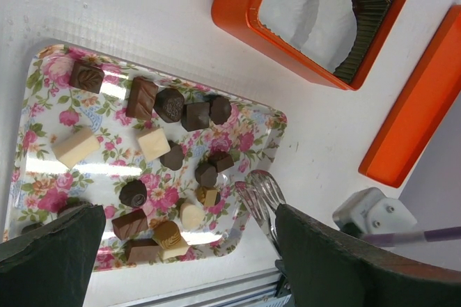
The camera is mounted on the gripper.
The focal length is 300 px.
true length of the chocolate at (x=143, y=88): 35 mm
true distance the chocolate at (x=143, y=88) to the flowered tray at (x=61, y=109): 71 mm
range to the flowered tray at (x=61, y=109): 249 mm
deeper object, the brown ridged insert at (x=369, y=17) vs the chocolate at (x=143, y=88): the brown ridged insert
the chocolate at (x=143, y=88) width, estimated: 22 mm
